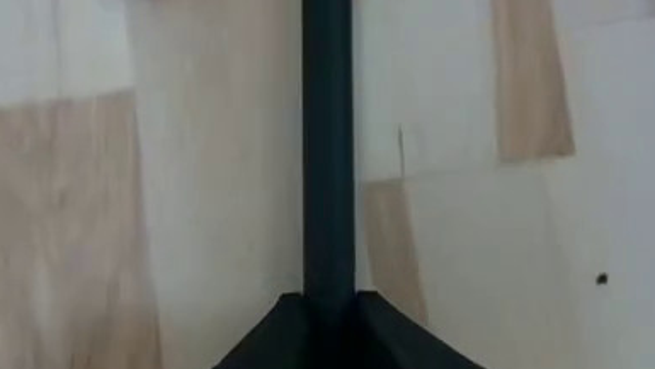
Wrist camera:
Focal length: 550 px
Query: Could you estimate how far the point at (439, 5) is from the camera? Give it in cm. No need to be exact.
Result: 9 centimeters
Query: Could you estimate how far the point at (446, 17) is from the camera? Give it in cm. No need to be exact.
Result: 9 centimeters
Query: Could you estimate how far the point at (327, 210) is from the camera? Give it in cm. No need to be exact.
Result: 8 centimeters
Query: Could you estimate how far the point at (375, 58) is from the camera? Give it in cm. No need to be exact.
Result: 9 centimeters
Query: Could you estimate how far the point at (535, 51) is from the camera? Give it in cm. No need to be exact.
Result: 9 centimeters
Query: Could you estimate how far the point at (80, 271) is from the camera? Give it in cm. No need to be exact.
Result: 8 centimeters
